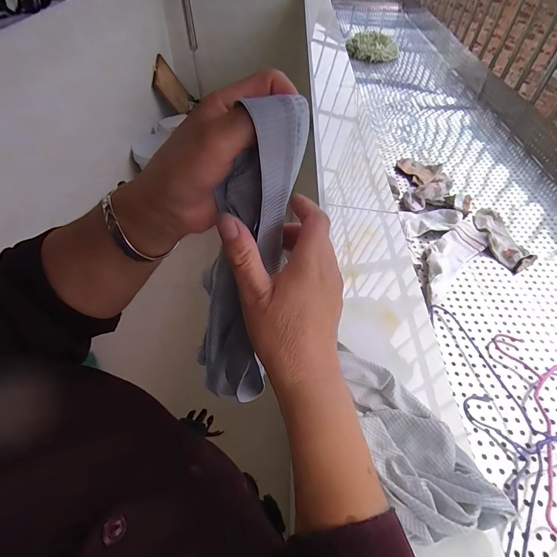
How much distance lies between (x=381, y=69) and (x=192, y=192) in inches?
69.39

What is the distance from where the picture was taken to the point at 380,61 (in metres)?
1.54

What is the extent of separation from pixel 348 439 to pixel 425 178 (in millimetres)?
871

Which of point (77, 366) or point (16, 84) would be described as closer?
point (77, 366)

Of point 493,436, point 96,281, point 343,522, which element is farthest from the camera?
point 493,436

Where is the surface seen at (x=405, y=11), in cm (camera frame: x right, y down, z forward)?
(83.0, -174.3, 214.4)

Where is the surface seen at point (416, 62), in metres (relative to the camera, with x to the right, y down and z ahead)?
(0.770, -1.204, 1.835)

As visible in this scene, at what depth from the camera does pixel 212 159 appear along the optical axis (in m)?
0.19

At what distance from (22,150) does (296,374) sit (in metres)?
1.20

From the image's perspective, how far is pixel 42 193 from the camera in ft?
3.86

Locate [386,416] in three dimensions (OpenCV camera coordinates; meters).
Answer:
(0.112, 0.143, 0.341)

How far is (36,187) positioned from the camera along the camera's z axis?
1.14 meters

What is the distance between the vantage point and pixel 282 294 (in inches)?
8.14

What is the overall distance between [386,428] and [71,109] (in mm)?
1108

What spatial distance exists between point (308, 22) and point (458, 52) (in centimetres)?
97.7

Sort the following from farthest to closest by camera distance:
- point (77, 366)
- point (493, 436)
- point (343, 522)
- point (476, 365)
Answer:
point (476, 365)
point (493, 436)
point (77, 366)
point (343, 522)

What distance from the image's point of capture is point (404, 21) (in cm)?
212.9

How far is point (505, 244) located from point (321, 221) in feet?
2.31

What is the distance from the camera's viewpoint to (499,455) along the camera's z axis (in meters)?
0.48

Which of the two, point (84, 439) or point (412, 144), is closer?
point (84, 439)

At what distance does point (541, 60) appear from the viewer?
103.3cm

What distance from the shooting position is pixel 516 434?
0.49 m
